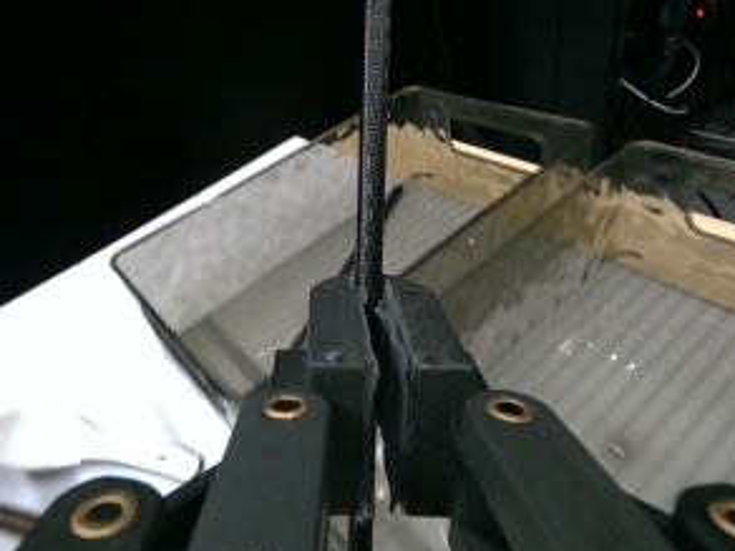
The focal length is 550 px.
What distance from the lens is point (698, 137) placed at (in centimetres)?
154.1

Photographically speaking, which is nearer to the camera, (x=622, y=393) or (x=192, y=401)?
(x=622, y=393)

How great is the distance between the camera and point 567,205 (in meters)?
0.290

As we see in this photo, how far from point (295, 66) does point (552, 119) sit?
2.399 ft

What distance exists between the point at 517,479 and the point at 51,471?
32.8cm

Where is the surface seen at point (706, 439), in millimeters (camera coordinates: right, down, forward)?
(148, 72, 256)

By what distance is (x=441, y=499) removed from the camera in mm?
75

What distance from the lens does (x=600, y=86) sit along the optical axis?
1247mm

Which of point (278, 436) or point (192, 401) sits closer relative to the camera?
point (278, 436)

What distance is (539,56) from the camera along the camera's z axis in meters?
1.284

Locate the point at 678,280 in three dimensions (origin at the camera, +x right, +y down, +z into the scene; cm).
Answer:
(17.6, 0.3, 32.9)

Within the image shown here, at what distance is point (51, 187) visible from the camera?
740 millimetres

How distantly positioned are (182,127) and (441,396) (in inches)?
34.71

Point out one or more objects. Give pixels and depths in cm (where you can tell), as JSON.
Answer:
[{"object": "white spoon", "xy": [81, 441], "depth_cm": 30.8}, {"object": "thin black chopstick", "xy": [373, 129]}]

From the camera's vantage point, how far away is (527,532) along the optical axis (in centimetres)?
5.3

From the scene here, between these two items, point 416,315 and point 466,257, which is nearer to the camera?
point 416,315

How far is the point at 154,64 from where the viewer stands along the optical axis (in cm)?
79.7
